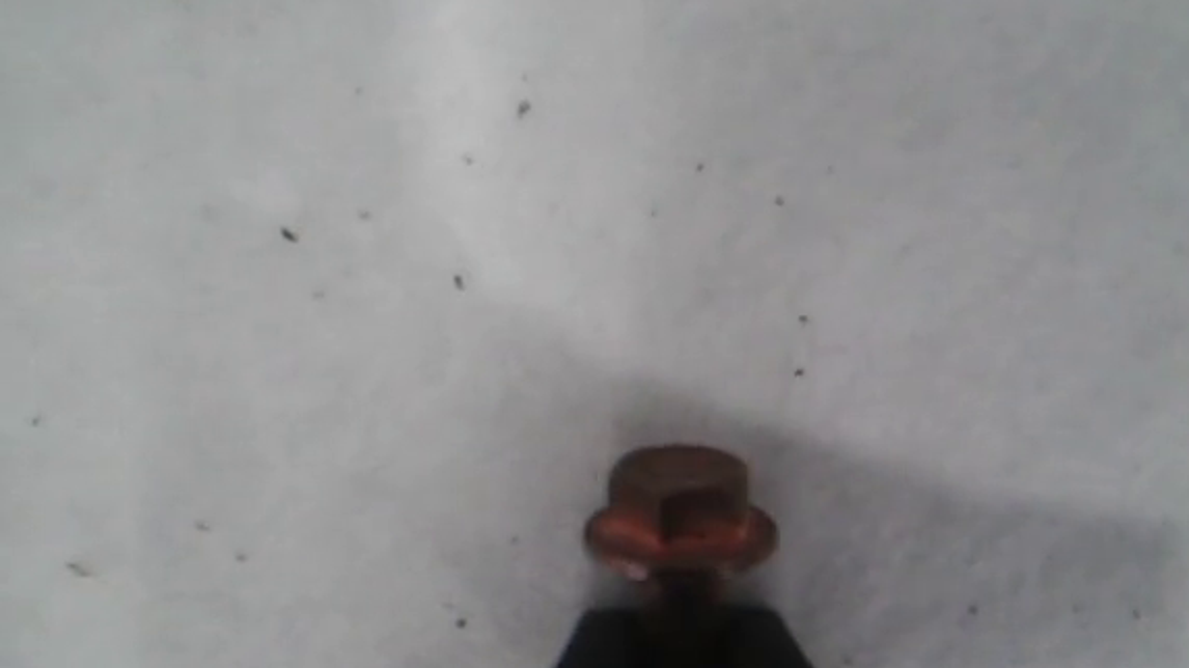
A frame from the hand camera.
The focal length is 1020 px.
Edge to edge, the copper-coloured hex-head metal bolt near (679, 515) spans 1.7 centimeters.
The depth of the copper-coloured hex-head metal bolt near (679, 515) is 10.6 centimeters.
